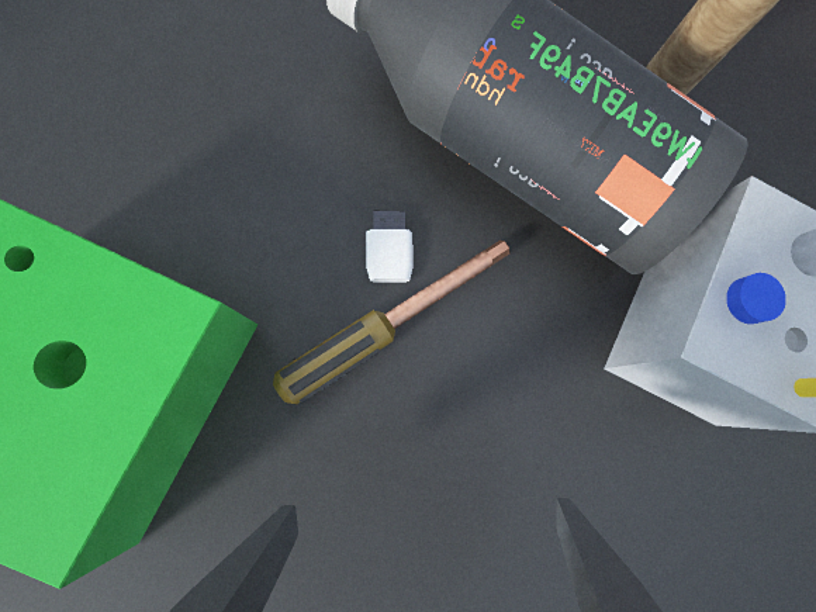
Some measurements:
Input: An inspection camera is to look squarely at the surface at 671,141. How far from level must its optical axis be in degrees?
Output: 83
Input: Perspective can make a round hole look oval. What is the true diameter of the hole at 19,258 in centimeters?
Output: 0.9
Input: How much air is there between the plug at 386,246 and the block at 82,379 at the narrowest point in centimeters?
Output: 5.1
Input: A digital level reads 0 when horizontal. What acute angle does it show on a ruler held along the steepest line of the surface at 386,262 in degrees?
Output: 2
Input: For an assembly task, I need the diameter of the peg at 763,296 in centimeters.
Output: 1.7
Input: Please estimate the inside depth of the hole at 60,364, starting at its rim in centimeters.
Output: 1.5
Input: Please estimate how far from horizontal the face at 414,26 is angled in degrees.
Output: 47
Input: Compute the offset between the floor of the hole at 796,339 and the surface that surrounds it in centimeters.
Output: 0.4
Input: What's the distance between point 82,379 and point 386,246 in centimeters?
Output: 11.9
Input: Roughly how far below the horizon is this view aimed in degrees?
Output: 79
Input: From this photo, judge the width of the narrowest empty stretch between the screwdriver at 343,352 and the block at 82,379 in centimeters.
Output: 1.8
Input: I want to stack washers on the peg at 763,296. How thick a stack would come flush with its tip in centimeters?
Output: 0.7
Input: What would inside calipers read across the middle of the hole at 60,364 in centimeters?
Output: 1.5
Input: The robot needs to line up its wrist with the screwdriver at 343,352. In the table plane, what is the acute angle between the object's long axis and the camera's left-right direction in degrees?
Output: 34
